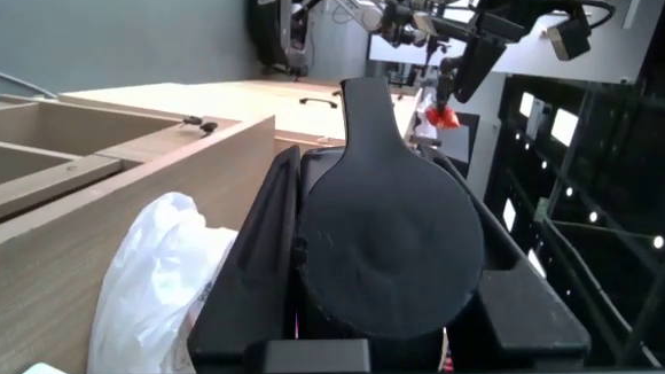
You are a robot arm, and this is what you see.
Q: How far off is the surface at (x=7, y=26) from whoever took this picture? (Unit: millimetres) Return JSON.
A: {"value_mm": 901}
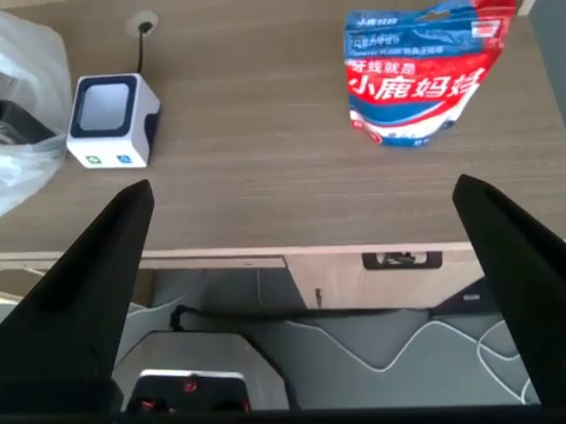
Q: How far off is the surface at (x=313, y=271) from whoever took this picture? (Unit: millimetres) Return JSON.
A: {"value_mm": 637}
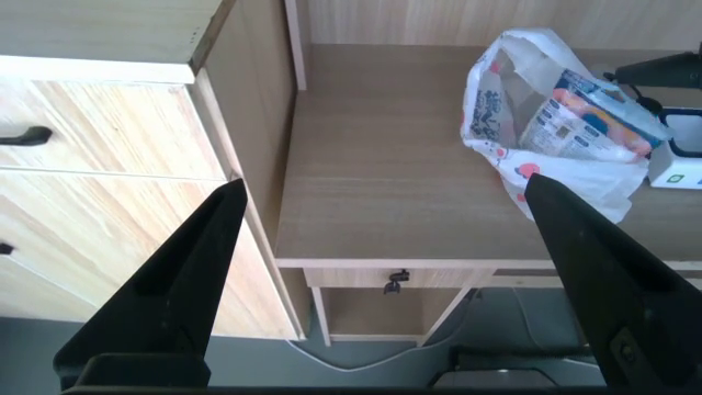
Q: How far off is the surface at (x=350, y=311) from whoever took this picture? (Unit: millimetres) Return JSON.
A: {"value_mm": 1052}
